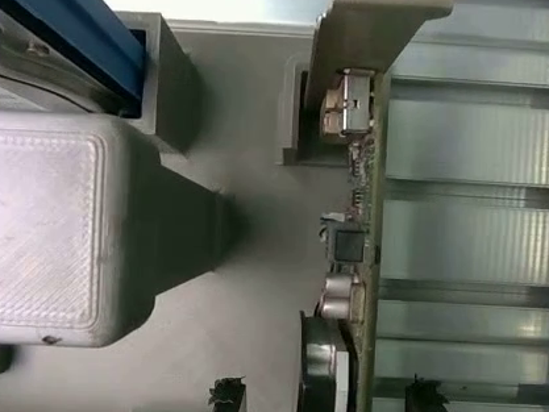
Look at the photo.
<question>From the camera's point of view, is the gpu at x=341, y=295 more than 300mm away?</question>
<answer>no</answer>
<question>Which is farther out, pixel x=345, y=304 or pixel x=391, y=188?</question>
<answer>pixel x=391, y=188</answer>
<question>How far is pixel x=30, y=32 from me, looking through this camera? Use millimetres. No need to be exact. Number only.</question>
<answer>107</answer>
